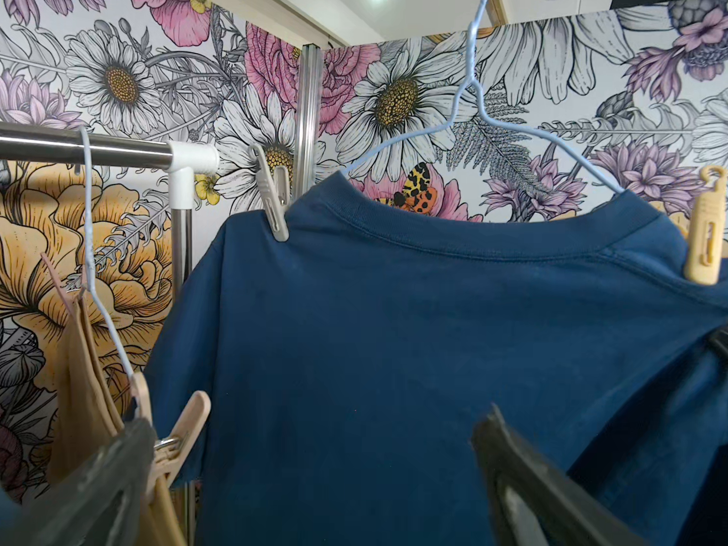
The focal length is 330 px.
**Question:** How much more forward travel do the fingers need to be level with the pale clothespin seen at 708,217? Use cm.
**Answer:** 11.6 cm

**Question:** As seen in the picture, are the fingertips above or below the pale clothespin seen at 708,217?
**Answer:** below

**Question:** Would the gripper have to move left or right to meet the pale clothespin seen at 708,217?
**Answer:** right

